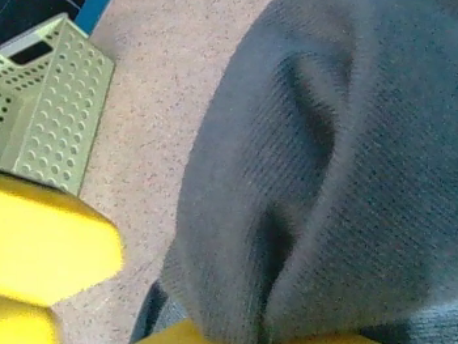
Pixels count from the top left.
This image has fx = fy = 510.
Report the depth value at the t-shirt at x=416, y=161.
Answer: roughly 0.078 m
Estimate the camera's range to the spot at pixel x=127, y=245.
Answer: roughly 0.466 m
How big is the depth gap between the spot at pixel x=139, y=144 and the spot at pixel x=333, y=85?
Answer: roughly 0.440 m
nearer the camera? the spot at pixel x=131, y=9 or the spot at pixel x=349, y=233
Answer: the spot at pixel x=349, y=233
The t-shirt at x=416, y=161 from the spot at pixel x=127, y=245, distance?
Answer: roughly 0.411 m
